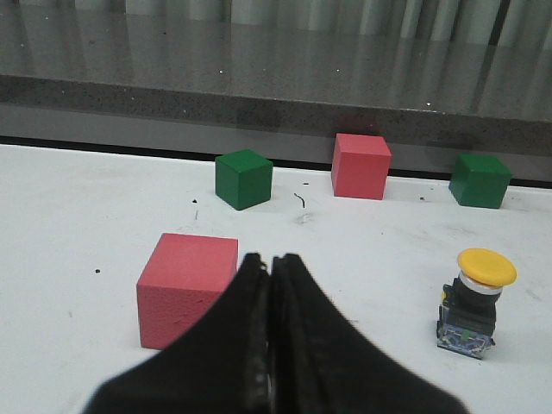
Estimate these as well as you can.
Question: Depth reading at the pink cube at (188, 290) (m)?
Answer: Its depth is about 0.272 metres.

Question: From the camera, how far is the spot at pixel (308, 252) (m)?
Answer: Roughly 0.417 metres.

